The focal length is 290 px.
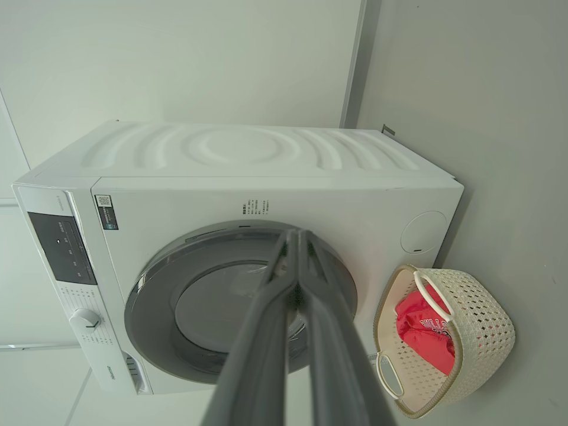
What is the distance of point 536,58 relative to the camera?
0.45m

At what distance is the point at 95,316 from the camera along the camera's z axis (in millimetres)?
534

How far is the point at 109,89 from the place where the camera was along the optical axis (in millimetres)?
918

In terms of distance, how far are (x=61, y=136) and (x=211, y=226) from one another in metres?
0.81

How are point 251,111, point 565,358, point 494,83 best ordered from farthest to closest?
point 251,111 > point 494,83 > point 565,358

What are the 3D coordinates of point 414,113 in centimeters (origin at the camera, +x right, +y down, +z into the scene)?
(35.1, -26.6, 79.5)

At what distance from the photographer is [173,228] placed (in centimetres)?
48.8

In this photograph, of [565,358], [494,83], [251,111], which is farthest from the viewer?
[251,111]

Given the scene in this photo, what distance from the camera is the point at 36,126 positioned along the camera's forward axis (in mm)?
937

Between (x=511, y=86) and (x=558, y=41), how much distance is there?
0.09 meters

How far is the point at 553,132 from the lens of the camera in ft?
1.38

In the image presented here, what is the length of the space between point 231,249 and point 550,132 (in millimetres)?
529

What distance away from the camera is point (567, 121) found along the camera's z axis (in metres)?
0.40

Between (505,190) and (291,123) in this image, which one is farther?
(291,123)

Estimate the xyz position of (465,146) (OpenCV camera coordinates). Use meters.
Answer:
(0.376, -0.138, 0.603)

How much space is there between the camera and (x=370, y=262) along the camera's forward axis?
1.857ft

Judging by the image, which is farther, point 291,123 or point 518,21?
point 291,123

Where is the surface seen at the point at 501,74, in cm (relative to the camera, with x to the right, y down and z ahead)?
(38.5, -24.5, 51.5)

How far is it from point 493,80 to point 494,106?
0.05 m

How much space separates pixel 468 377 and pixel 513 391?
0.323 feet

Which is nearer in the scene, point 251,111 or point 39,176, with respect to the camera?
point 39,176

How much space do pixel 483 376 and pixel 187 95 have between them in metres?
1.04

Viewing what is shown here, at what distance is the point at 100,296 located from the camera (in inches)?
20.24
